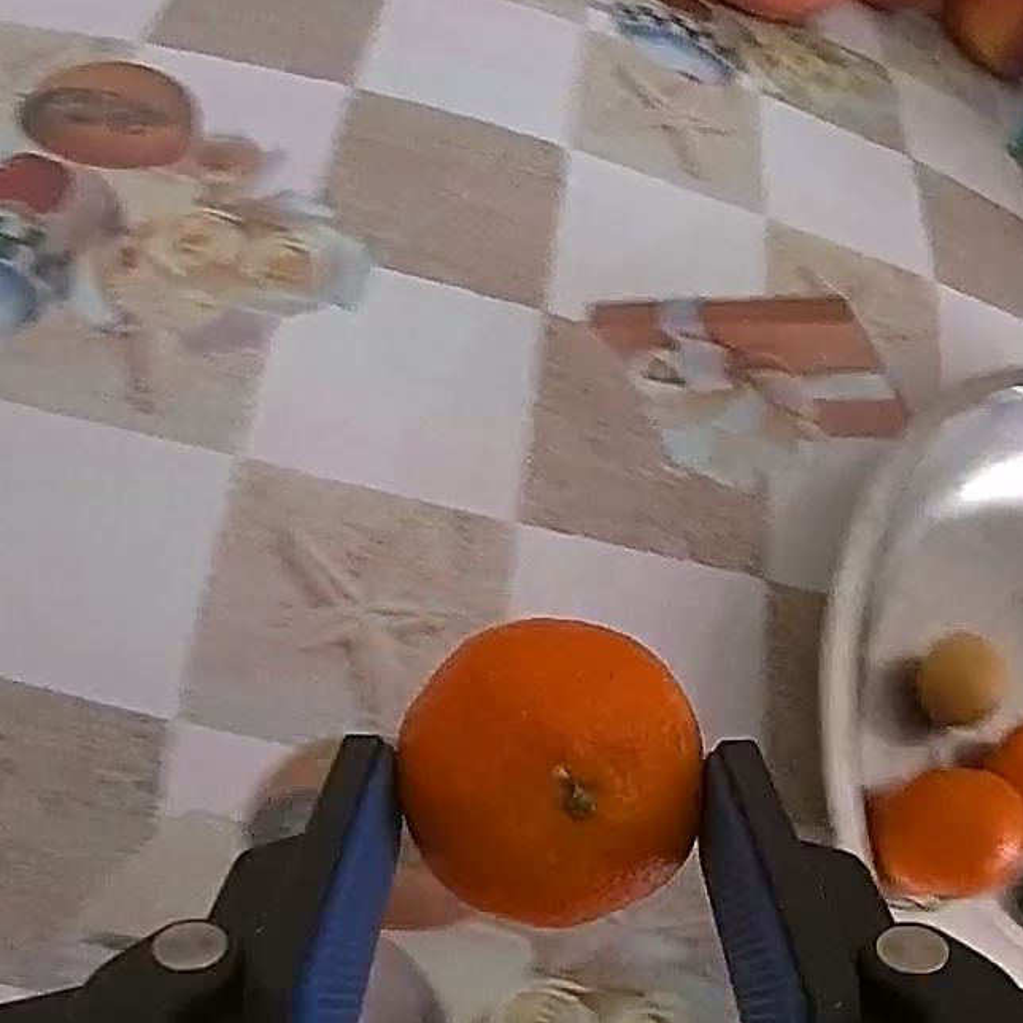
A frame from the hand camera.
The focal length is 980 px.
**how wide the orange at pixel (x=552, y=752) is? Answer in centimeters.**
3.7

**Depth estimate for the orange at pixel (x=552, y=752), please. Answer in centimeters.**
10.9

